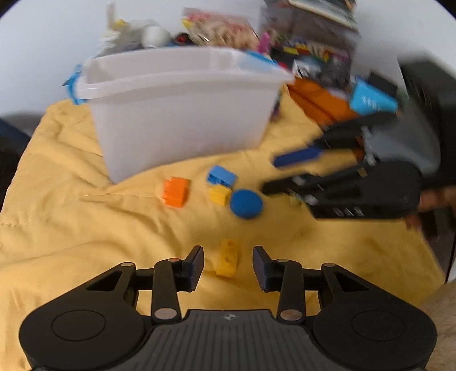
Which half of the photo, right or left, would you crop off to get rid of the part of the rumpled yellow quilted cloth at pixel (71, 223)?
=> left
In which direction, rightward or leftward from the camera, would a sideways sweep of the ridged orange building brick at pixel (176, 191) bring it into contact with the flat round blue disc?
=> rightward
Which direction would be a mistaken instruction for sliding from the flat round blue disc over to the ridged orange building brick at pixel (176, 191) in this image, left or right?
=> right
